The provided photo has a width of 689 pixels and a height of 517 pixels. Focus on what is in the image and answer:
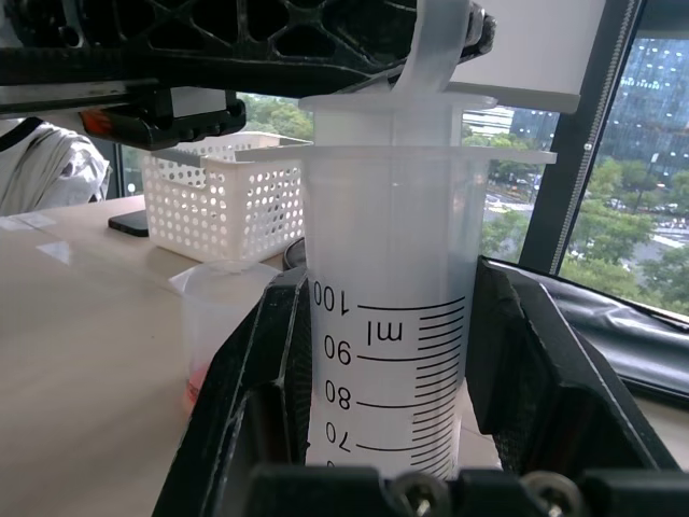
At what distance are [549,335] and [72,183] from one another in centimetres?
96.6

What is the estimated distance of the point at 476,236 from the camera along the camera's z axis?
0.085 meters

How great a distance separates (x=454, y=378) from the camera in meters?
0.089

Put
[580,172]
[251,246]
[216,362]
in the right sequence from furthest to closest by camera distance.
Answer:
[580,172], [251,246], [216,362]

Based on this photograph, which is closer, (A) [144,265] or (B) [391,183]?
(B) [391,183]

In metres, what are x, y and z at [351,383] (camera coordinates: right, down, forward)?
(0.002, 0.026, 0.086)

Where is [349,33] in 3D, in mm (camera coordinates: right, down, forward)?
(1, -39, 72)

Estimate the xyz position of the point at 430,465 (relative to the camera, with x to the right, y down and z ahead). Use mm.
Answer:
(19, 45, 92)

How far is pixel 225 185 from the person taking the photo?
1.362 feet

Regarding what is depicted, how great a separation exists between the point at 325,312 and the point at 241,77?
0.157 ft

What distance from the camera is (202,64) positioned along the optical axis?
7.6 cm

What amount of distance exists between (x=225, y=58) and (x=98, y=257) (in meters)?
0.468

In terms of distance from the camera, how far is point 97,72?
0.079 metres

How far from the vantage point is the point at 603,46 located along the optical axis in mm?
586

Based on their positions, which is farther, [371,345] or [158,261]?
[158,261]

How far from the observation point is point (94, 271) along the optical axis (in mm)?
438

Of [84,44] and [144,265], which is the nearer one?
[84,44]

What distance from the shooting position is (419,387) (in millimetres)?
85

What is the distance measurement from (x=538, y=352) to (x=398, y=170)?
0.123ft

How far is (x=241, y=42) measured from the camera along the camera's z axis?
72 millimetres

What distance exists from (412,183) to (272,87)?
32mm

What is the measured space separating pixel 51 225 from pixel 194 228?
0.776 feet

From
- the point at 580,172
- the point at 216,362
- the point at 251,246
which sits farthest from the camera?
the point at 580,172
